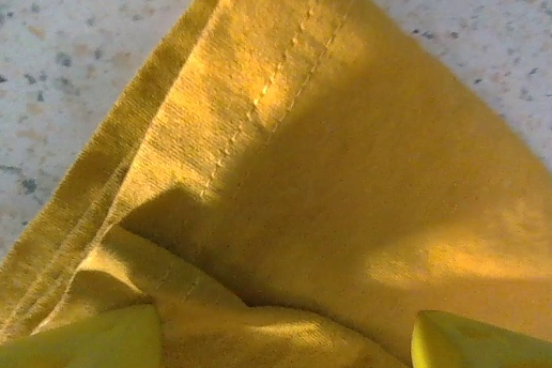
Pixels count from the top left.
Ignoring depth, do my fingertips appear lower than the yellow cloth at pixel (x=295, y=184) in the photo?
Yes.
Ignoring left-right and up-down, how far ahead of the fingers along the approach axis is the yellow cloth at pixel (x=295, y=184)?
2.4 cm forward.
